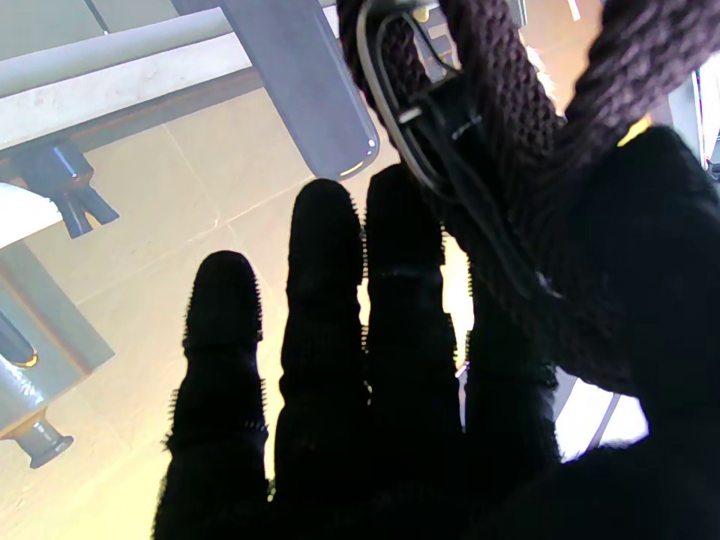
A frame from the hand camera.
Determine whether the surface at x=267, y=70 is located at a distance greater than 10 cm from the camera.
yes
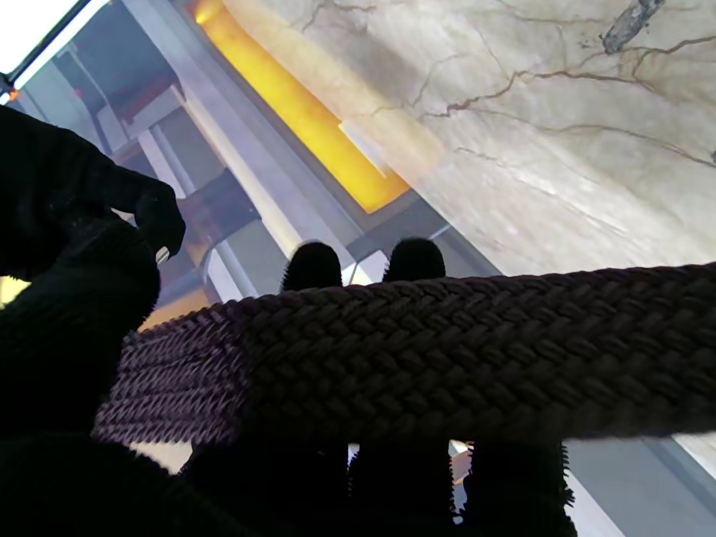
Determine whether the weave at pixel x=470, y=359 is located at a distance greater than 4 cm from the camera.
yes
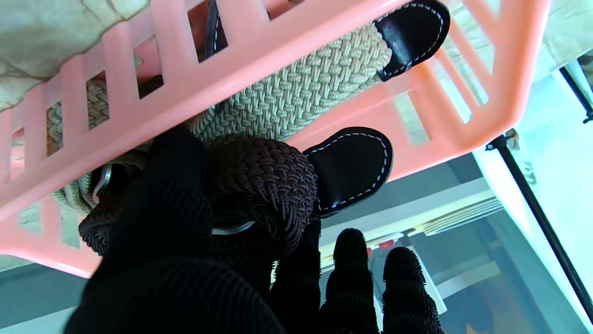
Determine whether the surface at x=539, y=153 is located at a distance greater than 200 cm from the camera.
no
